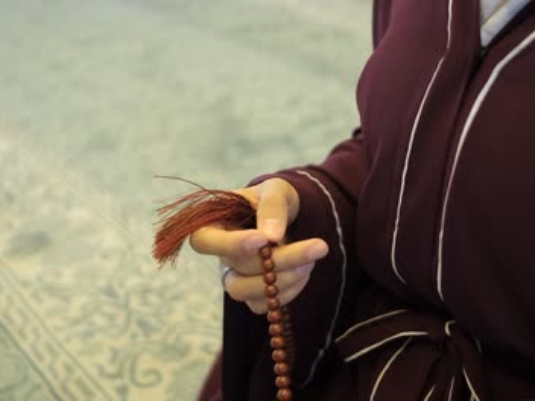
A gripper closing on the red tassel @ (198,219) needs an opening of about four centimetres.
